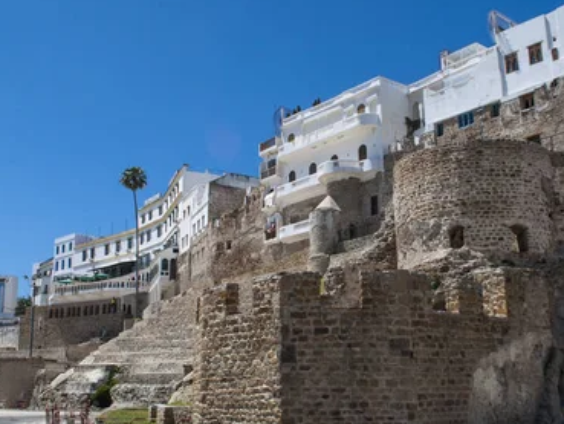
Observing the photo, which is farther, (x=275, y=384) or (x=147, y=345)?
(x=147, y=345)

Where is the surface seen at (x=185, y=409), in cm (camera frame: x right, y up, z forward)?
(-236, -483, 1763)

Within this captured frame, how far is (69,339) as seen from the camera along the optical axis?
59347mm

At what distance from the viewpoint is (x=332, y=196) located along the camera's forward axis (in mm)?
41893

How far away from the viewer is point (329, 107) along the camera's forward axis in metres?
47.7

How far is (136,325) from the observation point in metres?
45.7

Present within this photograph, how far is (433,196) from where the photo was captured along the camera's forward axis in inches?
878

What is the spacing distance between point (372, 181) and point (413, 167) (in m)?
18.6

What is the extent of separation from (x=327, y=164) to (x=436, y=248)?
20.7 m

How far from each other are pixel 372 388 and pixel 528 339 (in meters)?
4.68

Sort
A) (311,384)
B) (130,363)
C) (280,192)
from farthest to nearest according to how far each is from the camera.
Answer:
(280,192) → (130,363) → (311,384)

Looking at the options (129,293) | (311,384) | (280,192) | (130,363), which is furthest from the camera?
(129,293)

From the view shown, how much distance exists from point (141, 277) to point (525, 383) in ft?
181

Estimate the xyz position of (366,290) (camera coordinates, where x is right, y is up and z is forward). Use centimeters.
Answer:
(143, -134, 1262)

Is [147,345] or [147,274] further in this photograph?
[147,274]

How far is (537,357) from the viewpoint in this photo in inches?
613

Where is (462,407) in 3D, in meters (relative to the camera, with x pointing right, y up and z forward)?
(3.20, -3.49, 13.24)

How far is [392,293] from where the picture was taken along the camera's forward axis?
41.8ft

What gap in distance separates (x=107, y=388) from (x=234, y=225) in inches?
803

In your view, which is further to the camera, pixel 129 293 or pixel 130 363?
pixel 129 293

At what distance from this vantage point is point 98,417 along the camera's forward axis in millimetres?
22803

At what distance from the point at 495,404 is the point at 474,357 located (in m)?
1.12

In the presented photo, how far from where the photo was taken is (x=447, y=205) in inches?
864
